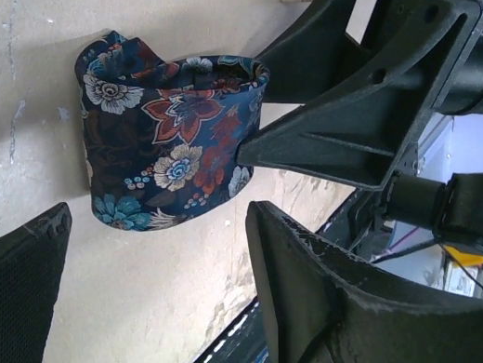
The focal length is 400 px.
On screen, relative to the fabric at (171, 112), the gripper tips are lower.
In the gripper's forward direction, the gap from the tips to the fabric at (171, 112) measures 4cm.
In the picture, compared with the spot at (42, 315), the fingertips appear higher.
